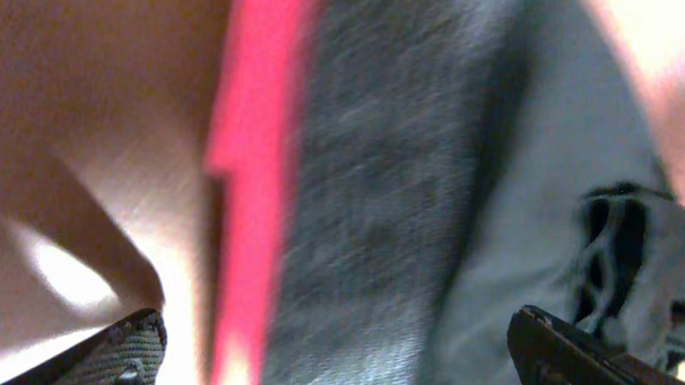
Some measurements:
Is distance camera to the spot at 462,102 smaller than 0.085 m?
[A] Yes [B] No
[B]
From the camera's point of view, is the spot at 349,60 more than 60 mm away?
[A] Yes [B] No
[A]
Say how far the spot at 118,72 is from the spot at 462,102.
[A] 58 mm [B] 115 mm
[B]
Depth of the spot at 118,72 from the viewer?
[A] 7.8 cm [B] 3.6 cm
[A]
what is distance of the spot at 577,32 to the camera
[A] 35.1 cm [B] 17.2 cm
[B]
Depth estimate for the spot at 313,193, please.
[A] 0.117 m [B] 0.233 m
[A]
